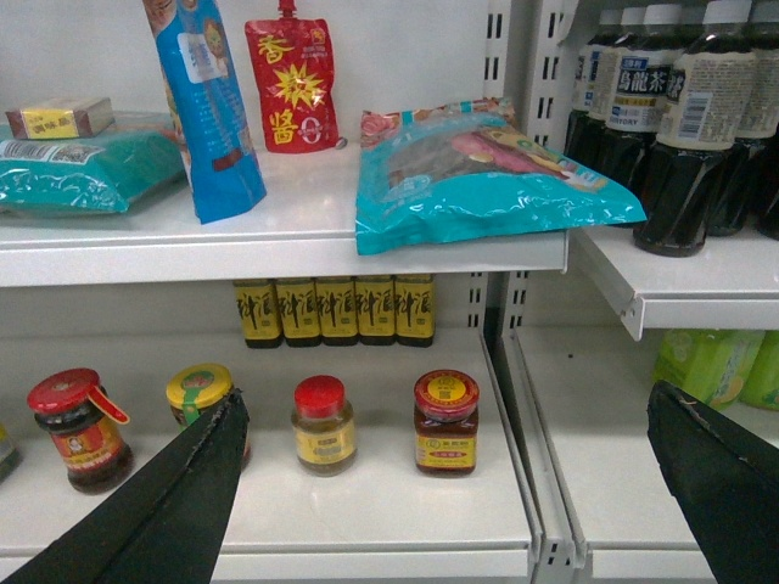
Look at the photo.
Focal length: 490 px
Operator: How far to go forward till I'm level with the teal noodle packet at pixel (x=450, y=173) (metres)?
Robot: The remaining forward travel before the fingers are even with the teal noodle packet at pixel (x=450, y=173) is 0.302 metres.
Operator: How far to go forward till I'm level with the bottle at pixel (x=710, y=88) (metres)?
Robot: The remaining forward travel before the fingers are even with the bottle at pixel (x=710, y=88) is 0.350 metres.
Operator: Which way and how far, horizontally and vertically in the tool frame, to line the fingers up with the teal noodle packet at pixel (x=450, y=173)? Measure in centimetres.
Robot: To line the gripper up with the teal noodle packet at pixel (x=450, y=173) in its own frame, it should move 3.4 centimetres to the right and 3.5 centimetres down.
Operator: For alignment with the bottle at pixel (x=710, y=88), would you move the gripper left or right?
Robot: In the photo, the bottle at pixel (x=710, y=88) is found to the right of the gripper.
